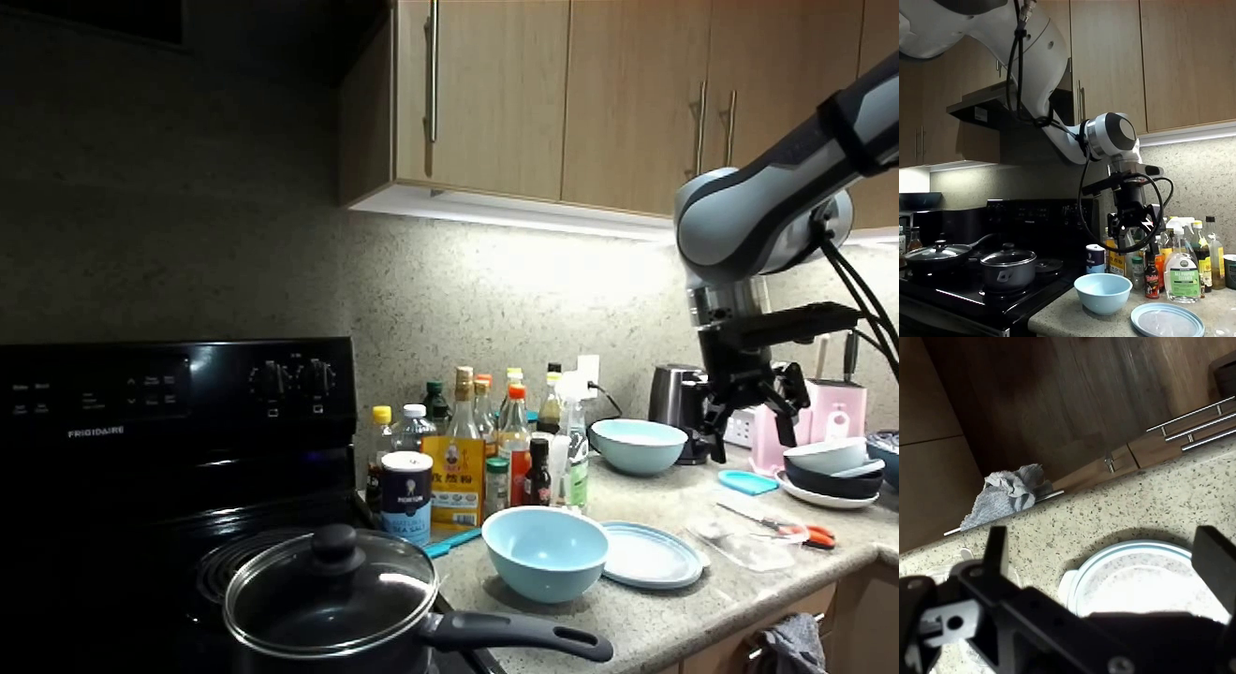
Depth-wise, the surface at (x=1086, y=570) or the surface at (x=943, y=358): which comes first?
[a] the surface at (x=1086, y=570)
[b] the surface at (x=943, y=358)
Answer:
[a] the surface at (x=1086, y=570)
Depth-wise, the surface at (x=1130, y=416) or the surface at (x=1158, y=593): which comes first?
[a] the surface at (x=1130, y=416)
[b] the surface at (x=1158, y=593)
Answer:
[b] the surface at (x=1158, y=593)
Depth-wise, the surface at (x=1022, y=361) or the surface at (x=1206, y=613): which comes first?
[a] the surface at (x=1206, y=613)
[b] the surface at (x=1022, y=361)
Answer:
[a] the surface at (x=1206, y=613)
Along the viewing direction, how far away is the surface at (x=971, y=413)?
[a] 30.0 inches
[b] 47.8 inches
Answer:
[b] 47.8 inches
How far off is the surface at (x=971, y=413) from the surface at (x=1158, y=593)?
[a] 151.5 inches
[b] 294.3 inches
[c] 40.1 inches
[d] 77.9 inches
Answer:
[c] 40.1 inches
